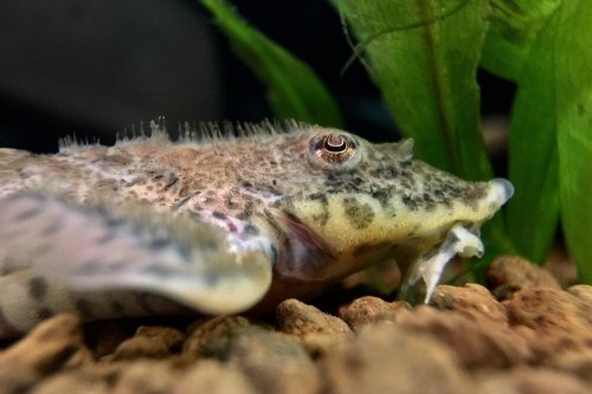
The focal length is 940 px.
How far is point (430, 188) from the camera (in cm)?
6.5
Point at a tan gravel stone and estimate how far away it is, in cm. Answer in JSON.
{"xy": [470, 337], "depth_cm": 5.0}
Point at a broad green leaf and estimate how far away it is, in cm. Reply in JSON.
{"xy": [535, 153], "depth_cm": 8.3}
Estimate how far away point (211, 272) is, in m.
0.051
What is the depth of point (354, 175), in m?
0.064
